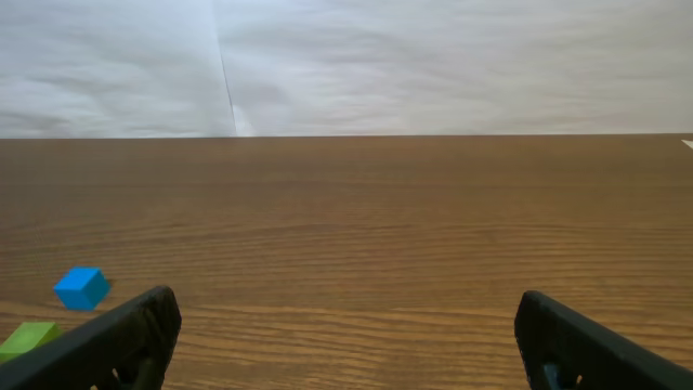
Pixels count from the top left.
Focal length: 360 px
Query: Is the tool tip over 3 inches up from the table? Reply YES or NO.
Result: YES
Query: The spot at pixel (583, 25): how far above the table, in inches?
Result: 6.8 inches
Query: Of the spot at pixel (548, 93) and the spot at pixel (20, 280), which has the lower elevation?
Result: The spot at pixel (20, 280)
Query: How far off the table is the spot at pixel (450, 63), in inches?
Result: 4.8 inches
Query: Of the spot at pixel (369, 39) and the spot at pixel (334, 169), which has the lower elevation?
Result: The spot at pixel (334, 169)
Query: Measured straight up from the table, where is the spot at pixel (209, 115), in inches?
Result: 1.6 inches
